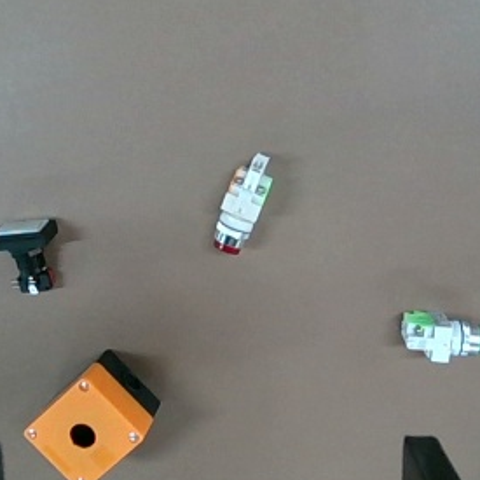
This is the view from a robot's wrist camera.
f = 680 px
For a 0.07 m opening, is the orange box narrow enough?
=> No
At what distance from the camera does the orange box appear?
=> About 0.551 m
